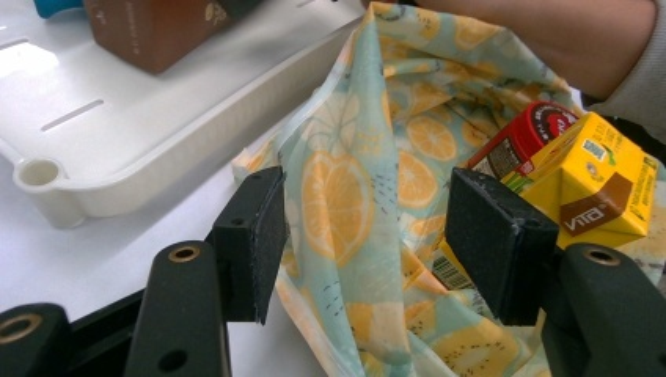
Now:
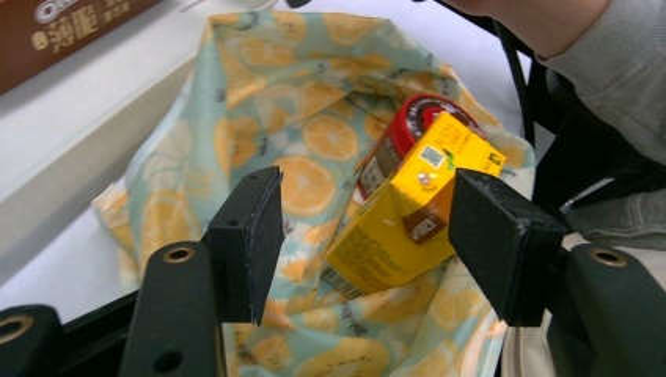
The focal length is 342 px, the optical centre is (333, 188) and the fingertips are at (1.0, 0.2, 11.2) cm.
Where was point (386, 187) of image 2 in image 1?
[552, 172]
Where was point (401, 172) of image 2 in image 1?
[568, 158]
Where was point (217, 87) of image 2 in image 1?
[379, 62]
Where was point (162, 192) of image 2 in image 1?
[322, 152]
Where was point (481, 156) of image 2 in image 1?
[637, 158]
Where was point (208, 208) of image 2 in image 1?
[379, 164]
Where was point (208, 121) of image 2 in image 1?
[375, 89]
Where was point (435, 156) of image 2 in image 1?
[597, 149]
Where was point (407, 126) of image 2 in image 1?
[533, 128]
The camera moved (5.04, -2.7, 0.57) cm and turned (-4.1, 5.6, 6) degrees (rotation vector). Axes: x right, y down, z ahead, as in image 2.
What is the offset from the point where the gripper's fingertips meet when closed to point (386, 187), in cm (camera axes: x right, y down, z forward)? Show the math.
In image 1: (552, 172)
Lens distortion: small
With the camera's turn undone = (552, 172) rotated by (4.1, -5.6, -6) degrees = (505, 129)
Disparity in x = 505 − 386 = 119 px
Pixels from centre = 505 − 333 = 172 px
Depth = (focal length × move right − pixels from centre × move ahead) ÷ disparity = (342 × 5.04 − 172 × 0.57) ÷ 119 = (1723.68 − 98.04) ÷ 119 = 1625.64 ÷ 119 = 13.7 cm
Right of the camera = (x − centre x) × depth ÷ focal length = (386 − 333) × 13.7 ÷ 342 = 2.1 cm
Down from the camera = (y − centre y) × depth ÷ focal length = (187 − 188) × 13.7 ÷ 342 = 0.0 cm
From the fingertips = (right, down, depth) − fingertips = (2.1, 0.0, 13.7) − (1.0, 0.2, 11.2) = (1.1, -0.2, 2.5) cm
Would the fingertips close on that exact spot? no
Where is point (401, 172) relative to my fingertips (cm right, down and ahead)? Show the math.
In image 1: (568, 158)
Lens distortion: small
With the camera's turn undone = (568, 158) rotated by (4.1, -5.6, -6) degrees = (519, 114)
Disparity in x = 519 − 401 = 118 px
Pixels from centre = 519 − 333 = 186 px
Depth = (focal length × move right − pixels from centre × move ahead) ÷ disparity = (342 × 5.04 − 186 × 0.57) ÷ 118 = (1723.68 − 106.02) ÷ 118 = 1617.66 ÷ 118 = 13.7 cm
Right of the camera = (x − centre x) × depth ÷ focal length = (401 − 333) × 13.7 ÷ 342 = 2.7 cm
Down from the camera = (y − centre y) × depth ÷ focal length = (172 − 188) × 13.7 ÷ 342 = -0.6 cm
From the fingertips = (right, down, depth) − fingertips = (2.7, -0.6, 13.7) − (1.0, 0.2, 11.2) = (1.7, -0.8, 2.5) cm
Would the fingertips close on that exact spot? no
